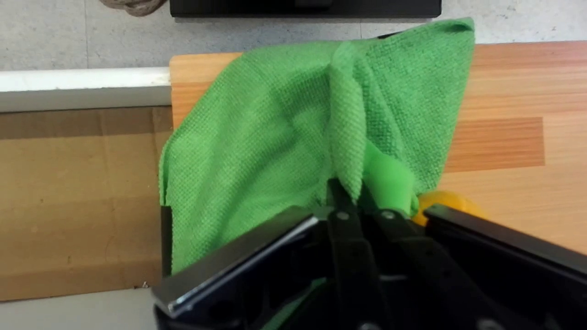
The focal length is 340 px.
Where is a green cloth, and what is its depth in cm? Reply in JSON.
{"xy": [317, 111], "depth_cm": 18.6}
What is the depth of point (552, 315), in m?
0.09
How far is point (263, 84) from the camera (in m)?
0.18
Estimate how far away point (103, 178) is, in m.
0.28
